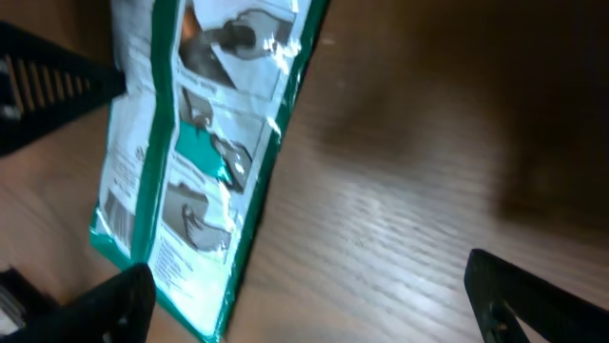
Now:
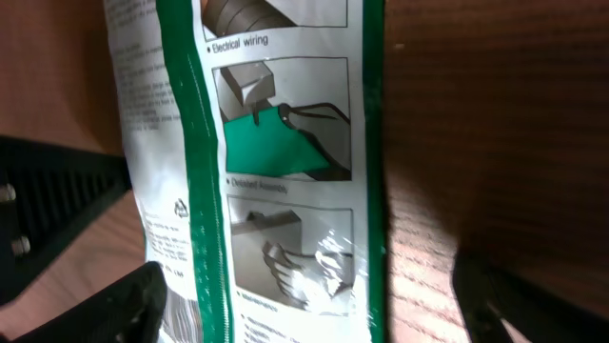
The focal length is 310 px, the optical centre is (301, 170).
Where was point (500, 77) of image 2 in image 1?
[406, 117]
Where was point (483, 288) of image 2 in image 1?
on the gripper
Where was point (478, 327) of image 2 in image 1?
on the gripper
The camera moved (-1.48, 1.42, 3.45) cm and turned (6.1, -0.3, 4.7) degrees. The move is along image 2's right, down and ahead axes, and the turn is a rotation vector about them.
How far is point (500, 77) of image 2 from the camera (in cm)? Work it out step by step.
Same point in image 1: (406, 117)
Lens distortion: small
Corrected for the turn = (406, 117) rotated by (-6.1, 0.3, -4.7) degrees = (403, 142)
Parallax in x = 403 - 500 = -97 px
Pixels from centre = 403 - 301 = 102 px
Depth = (focal length * move right - pixels from centre * move ahead) / parallax = (310 * (-1.48) - 102 * 3.45) / (-97) = (-458.8 - 351.9) / (-97) = -810.7 / (-97) = 8.4 cm
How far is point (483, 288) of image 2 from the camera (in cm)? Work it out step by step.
Same point in image 1: it moves with the camera, so can't triangulate
Estimated depth: about 8.1 cm
